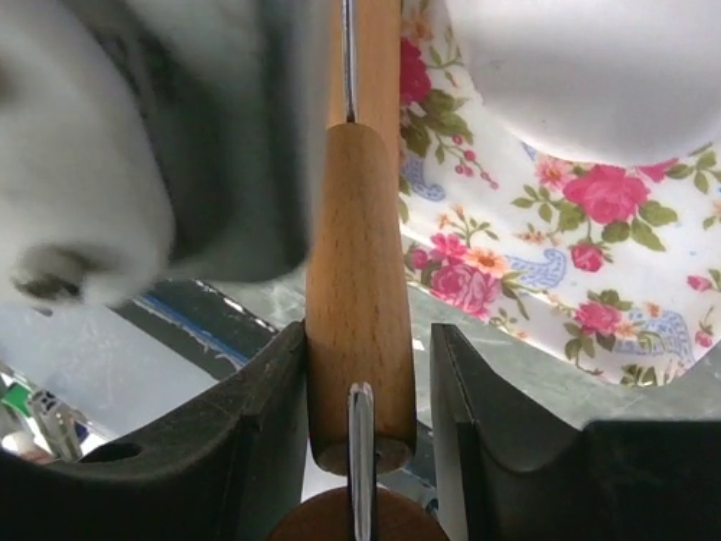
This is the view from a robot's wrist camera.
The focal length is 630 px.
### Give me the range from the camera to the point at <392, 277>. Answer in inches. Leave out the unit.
5.6

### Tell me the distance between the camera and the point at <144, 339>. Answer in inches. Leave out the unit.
19.9

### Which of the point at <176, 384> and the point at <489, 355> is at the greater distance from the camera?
point at <176, 384>

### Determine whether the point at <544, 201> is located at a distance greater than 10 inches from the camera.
no

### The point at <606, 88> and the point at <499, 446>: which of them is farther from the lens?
point at <606, 88>

